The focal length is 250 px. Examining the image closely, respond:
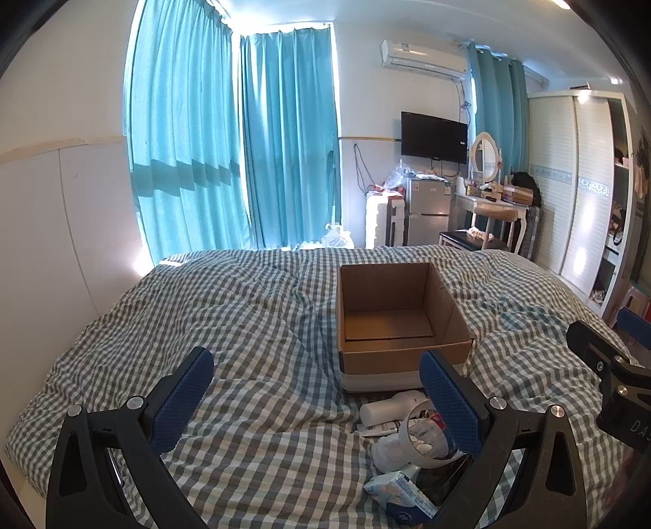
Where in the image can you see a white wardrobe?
[578, 183]

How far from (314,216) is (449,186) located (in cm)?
135.5

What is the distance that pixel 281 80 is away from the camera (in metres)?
1.84

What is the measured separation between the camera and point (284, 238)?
259.8 centimetres

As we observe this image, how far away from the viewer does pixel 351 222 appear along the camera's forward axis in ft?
8.00

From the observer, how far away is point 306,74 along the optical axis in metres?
1.82

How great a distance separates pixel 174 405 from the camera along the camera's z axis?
0.228ft

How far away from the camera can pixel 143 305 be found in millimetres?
565

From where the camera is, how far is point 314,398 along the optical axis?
1.094ft

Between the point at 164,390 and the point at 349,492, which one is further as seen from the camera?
the point at 349,492

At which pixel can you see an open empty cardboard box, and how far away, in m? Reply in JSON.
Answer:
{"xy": [391, 321], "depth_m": 0.491}

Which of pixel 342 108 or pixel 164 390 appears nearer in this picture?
pixel 164 390

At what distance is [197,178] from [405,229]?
1.68 metres

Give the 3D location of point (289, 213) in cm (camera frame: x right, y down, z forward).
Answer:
(-27.2, -66.1, 246.3)

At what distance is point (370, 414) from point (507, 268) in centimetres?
66.8

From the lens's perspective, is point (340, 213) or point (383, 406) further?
point (340, 213)

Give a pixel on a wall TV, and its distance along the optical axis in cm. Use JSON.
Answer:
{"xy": [433, 136], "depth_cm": 191.0}

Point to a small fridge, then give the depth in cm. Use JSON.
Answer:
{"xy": [427, 211], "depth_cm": 195.5}

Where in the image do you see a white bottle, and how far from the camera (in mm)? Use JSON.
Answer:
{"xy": [391, 407], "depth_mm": 303}

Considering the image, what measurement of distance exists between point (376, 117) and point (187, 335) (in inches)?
93.48

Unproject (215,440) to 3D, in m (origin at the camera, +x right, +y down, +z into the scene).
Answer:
(-0.105, 0.167, 0.206)

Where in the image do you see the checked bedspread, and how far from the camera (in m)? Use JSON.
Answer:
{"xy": [252, 325], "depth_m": 0.432}

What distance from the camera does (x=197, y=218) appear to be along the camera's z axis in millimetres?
1394
